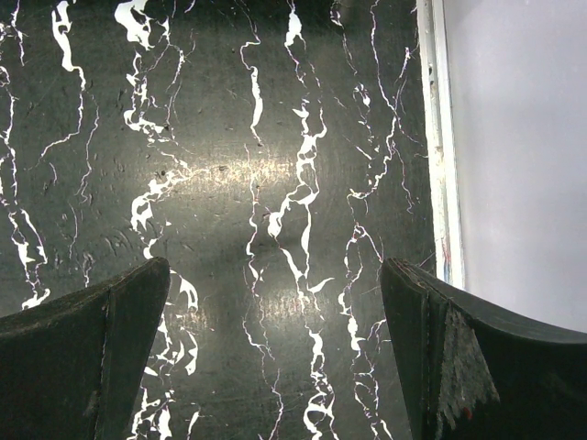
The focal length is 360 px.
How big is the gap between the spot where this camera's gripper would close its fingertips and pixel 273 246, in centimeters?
15.0

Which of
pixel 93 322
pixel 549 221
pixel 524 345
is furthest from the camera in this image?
pixel 549 221

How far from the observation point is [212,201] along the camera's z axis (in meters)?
0.291

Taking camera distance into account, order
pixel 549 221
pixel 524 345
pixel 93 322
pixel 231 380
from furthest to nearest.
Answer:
1. pixel 231 380
2. pixel 549 221
3. pixel 93 322
4. pixel 524 345

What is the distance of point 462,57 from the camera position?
0.332 m

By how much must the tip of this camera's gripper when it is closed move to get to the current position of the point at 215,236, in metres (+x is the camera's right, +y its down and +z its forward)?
(-0.056, -0.006, 0.143)

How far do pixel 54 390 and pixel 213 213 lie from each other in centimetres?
22.2

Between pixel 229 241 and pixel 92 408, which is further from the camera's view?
pixel 229 241

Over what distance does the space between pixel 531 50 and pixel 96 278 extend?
0.372 metres

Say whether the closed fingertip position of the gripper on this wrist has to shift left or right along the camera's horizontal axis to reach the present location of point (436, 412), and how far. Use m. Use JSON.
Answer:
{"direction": "right", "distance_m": 0.046}

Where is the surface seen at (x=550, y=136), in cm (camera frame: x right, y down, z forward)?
(18.5, -6.3, 25.7)

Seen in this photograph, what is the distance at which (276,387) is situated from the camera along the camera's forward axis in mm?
303

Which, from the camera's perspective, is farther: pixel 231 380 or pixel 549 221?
pixel 231 380

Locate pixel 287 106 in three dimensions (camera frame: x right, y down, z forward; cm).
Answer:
(-0.6, -9.6, 29.8)

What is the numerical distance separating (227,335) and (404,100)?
249 millimetres

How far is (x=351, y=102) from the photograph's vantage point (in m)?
0.305

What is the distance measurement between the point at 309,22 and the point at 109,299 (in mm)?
282

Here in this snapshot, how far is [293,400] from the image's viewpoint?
0.306 metres

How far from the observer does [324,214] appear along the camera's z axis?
30.5cm

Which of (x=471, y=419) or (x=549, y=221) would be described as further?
(x=549, y=221)

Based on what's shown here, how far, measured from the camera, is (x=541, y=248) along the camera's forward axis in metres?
0.277

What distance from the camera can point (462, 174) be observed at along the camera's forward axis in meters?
0.350

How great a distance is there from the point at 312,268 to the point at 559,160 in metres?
0.198

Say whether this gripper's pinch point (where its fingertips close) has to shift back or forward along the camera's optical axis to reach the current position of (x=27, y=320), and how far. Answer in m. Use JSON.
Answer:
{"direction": "back", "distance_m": 0.070}

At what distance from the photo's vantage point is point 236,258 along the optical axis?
0.295 metres

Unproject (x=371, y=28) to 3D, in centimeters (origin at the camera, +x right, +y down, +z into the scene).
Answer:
(6.6, -16.6, 30.6)
